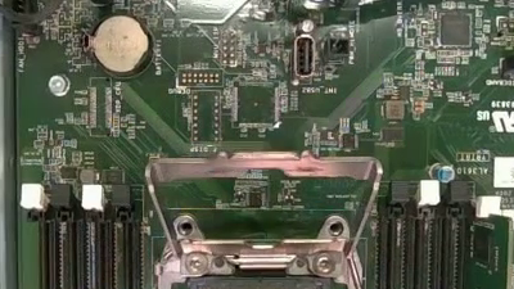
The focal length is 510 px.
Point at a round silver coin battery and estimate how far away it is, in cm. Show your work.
Position in the image: (122, 41)
Edge pixels: (100, 24), (140, 64)
Apparent size = √((140 − 100)² + (64 − 24)²) = 57 px
Physical size ≈ 2.0 cm
Depth = focal length × physical size ÷ apparent size = 510 × 2.0 ÷ 57 = 17.9 cm
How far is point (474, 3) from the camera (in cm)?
19.0
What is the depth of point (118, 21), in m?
0.18
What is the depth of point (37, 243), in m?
0.19
